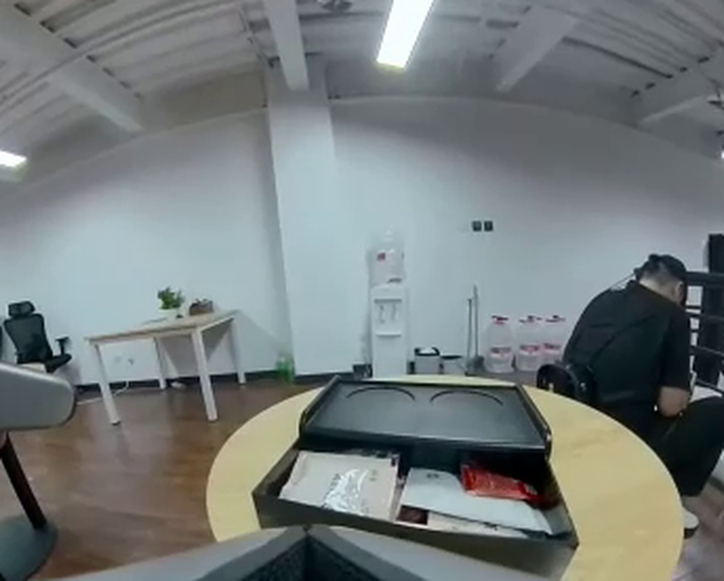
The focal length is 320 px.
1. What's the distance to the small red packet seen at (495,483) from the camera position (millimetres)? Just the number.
245
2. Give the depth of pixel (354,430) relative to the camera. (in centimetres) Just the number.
28.6
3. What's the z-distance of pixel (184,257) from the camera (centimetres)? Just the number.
286.0
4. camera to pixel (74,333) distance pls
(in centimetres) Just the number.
275.4
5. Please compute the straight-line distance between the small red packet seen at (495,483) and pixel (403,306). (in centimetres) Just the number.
249.6
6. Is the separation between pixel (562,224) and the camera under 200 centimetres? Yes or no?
no
